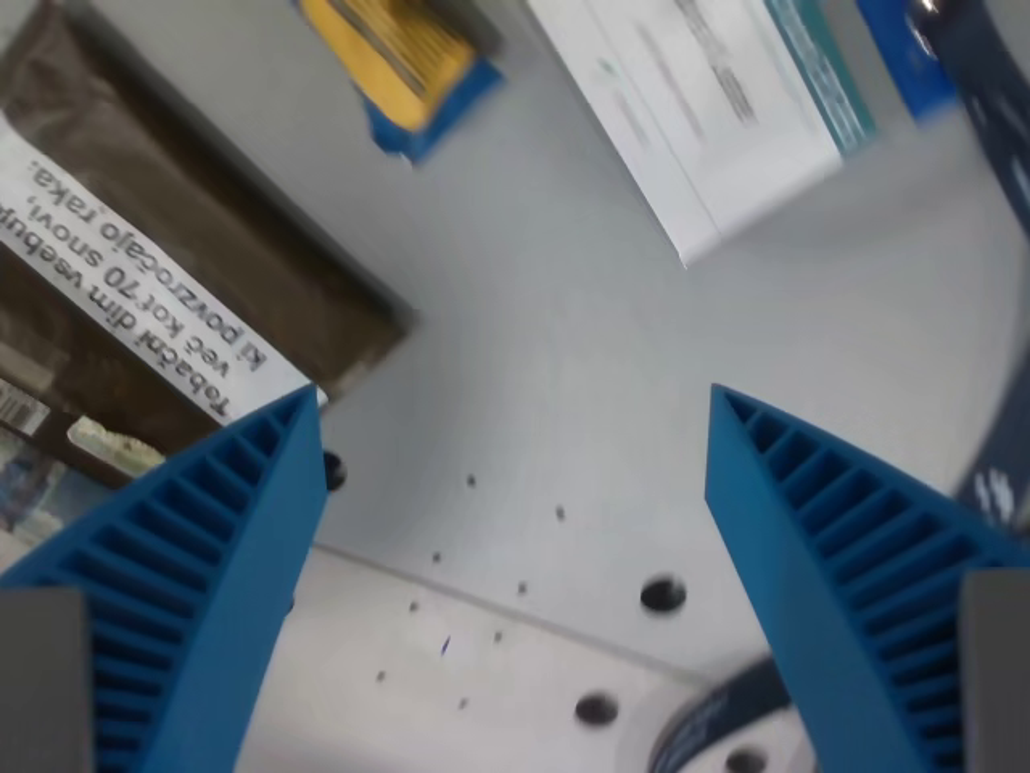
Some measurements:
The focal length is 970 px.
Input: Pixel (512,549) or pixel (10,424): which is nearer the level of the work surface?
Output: pixel (512,549)
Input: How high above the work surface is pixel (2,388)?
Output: 2.2 centimeters
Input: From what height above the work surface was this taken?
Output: 31.6 centimeters
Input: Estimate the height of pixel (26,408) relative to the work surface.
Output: 2.2 centimeters
